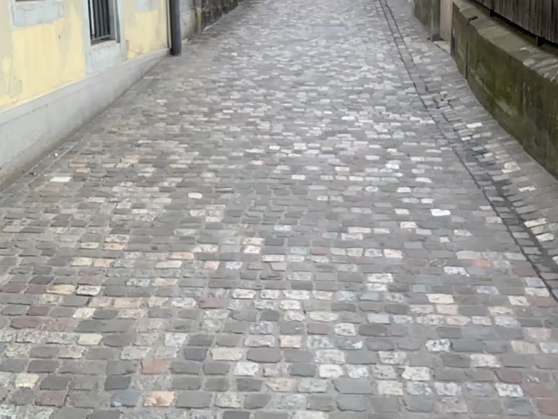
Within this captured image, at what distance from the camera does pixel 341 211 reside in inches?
184

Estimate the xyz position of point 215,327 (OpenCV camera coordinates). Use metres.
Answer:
(-0.23, 0.42, 3.39)

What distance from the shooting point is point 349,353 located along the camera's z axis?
126 inches

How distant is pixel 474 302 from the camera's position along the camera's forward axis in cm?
360

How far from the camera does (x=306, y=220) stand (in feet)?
14.9

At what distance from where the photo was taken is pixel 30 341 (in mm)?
3274

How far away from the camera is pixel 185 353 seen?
3.19 m

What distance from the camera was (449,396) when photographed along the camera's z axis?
2.91m

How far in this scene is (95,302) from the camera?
3.59 m

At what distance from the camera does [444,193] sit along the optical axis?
4.94 m
